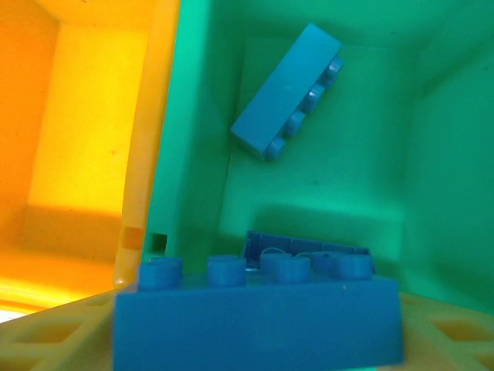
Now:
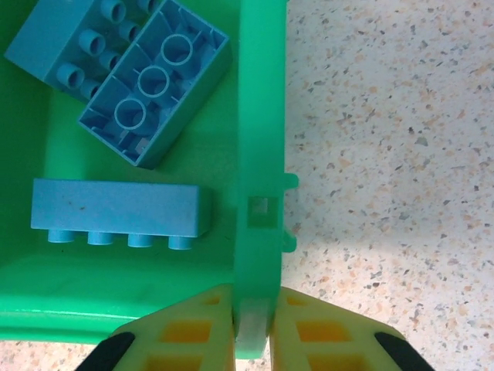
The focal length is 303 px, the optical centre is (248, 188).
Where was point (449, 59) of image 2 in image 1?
out of view
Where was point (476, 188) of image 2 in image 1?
out of view
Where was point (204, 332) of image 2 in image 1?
on the gripper
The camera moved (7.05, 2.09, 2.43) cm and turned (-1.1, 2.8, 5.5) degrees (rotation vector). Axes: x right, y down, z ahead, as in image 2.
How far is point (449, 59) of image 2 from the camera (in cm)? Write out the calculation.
Match in image 1: out of view, so can't triangulate
Depth by eye ≈ 14.0 cm
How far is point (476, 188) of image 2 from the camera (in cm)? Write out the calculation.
Match in image 1: out of view, so can't triangulate
Depth by eye ≈ 13.7 cm
